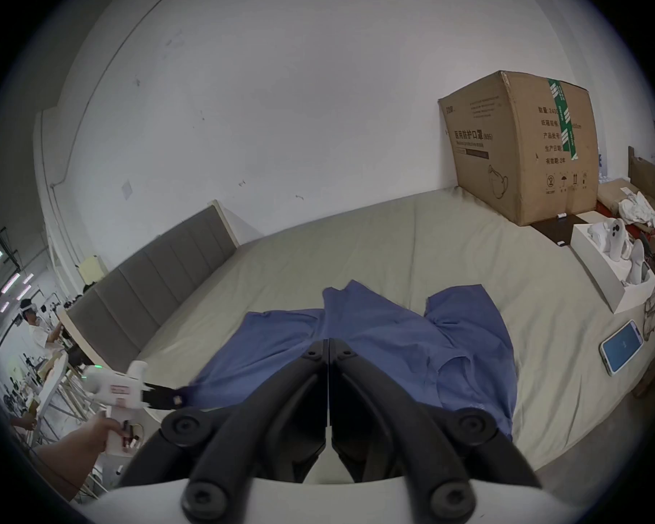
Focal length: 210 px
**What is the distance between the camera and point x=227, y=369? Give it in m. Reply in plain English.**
The camera is separated from point x=227, y=369 by 0.402 m.

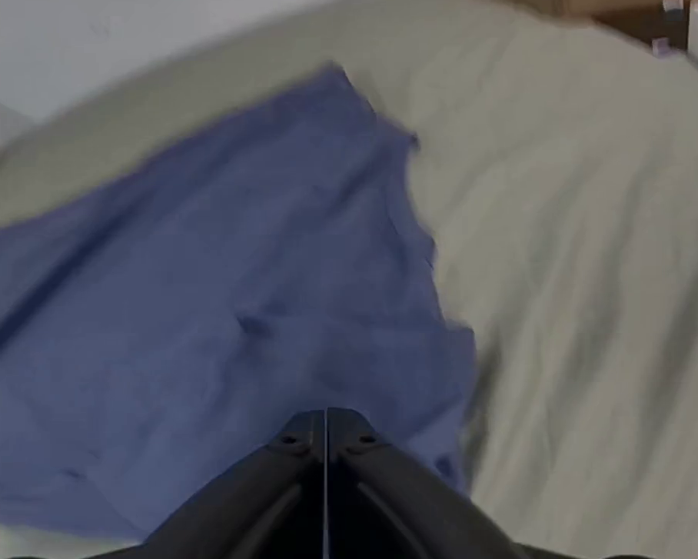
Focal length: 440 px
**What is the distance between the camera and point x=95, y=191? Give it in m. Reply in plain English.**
The camera is separated from point x=95, y=191 by 0.521 m.

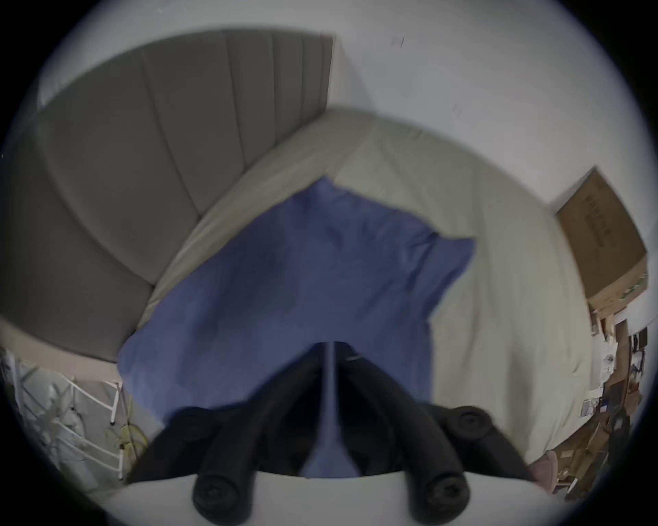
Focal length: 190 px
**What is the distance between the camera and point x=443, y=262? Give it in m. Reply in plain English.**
The camera is separated from point x=443, y=262 by 0.300 m.

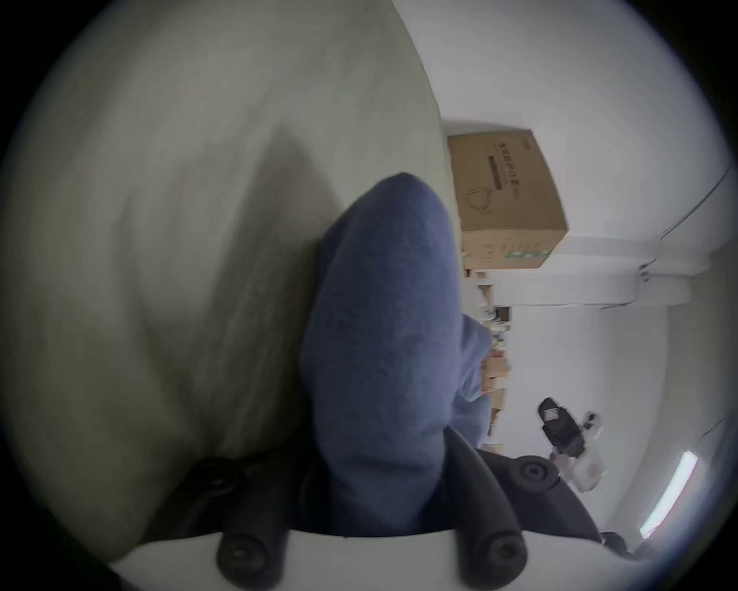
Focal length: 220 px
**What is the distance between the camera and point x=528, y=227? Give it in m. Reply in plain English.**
The camera is separated from point x=528, y=227 by 0.703 m.

